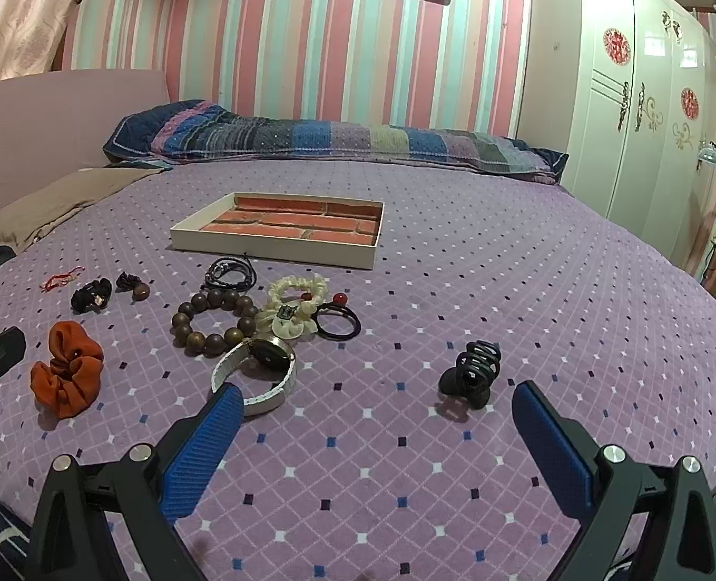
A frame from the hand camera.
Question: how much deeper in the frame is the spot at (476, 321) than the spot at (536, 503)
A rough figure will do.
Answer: Just about 18 cm.

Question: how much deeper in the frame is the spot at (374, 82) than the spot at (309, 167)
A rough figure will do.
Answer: Just about 53 cm.

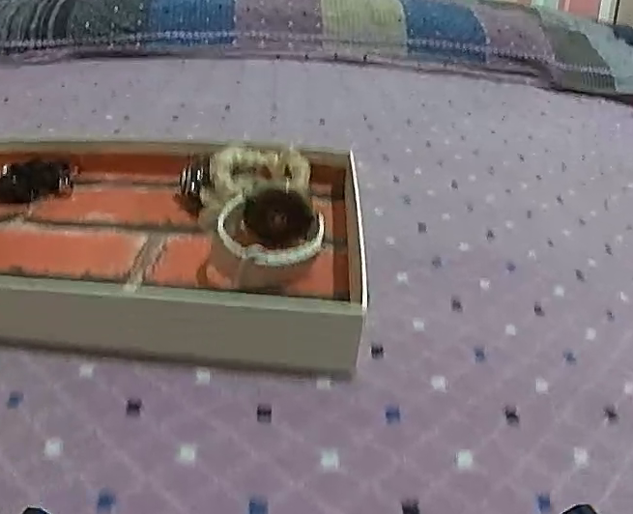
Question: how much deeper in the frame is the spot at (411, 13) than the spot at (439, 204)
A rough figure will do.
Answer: Just about 65 cm.

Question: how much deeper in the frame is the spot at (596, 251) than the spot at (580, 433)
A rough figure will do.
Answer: Just about 20 cm.

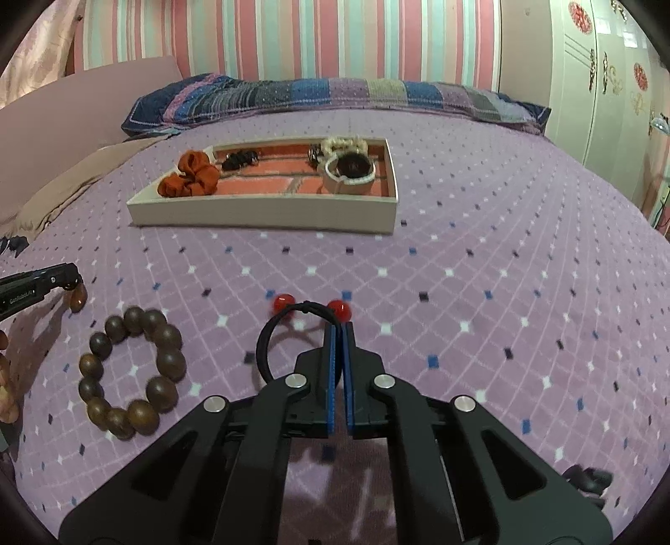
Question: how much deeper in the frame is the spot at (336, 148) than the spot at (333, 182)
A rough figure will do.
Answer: Just about 9 cm.

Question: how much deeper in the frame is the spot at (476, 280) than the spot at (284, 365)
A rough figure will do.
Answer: Just about 5 cm.

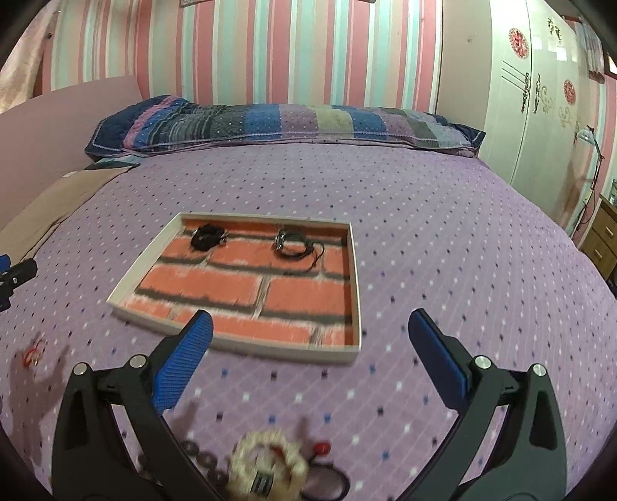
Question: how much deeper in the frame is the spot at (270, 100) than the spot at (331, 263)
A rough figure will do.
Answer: Just about 105 cm.

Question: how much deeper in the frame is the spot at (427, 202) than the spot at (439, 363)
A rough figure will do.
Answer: Just about 50 cm.

